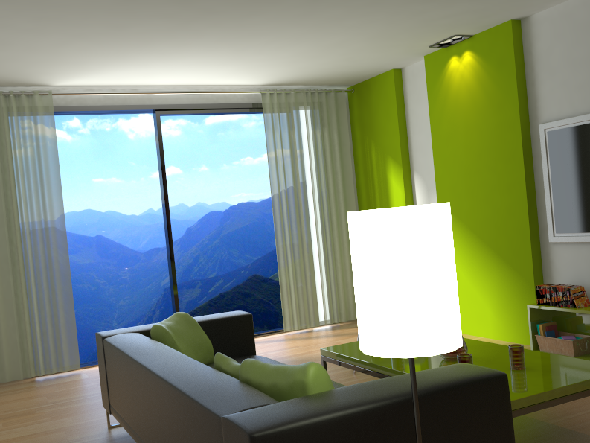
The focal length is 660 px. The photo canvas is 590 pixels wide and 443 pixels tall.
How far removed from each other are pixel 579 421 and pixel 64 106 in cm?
498

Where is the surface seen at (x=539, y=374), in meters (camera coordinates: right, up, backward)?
(1.21, -0.76, -3.31)

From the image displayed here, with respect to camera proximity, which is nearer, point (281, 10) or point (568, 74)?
point (281, 10)

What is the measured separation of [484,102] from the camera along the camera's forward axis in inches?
224

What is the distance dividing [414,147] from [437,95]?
693 mm

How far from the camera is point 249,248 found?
13.0 meters

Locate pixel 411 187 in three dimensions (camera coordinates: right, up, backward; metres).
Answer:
(1.19, 0.34, -6.83)

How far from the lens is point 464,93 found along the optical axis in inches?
232

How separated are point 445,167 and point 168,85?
2.77 m

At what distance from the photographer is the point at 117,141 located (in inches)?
492

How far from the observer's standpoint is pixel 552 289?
5.04m

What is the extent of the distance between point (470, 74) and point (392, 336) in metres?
4.54

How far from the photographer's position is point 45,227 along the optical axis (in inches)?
234

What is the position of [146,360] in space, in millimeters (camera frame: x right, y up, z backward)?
(-716, -673, -3155)

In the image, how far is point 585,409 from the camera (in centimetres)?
377

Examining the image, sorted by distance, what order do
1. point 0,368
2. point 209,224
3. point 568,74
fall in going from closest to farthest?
point 568,74 < point 0,368 < point 209,224

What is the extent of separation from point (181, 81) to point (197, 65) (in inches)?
24.8

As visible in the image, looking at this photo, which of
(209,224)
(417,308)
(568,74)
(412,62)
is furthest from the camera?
(209,224)

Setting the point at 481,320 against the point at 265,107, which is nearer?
the point at 481,320

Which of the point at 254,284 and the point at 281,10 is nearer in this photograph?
the point at 281,10

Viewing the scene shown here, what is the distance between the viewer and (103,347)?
3.98m

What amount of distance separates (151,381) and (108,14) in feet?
8.03

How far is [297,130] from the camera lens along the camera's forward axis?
711 cm
